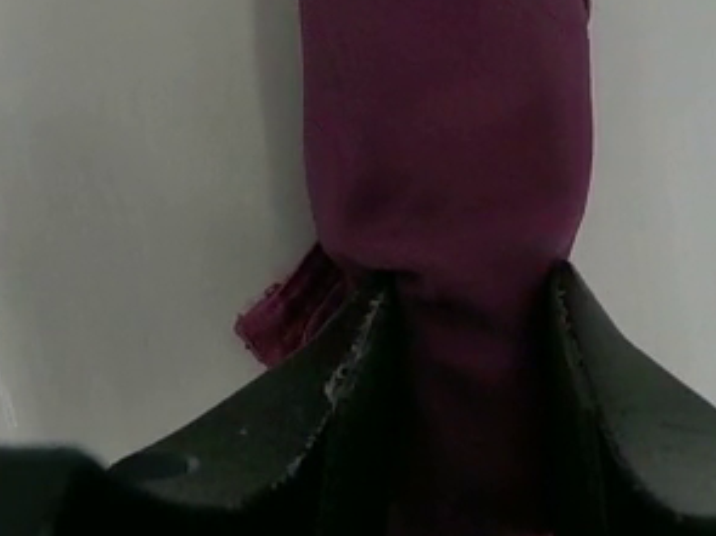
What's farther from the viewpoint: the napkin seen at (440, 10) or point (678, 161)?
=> point (678, 161)
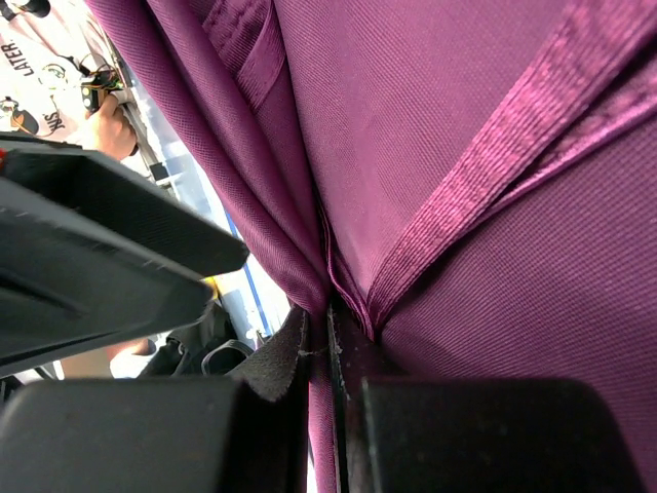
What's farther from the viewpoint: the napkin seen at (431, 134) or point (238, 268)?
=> point (238, 268)
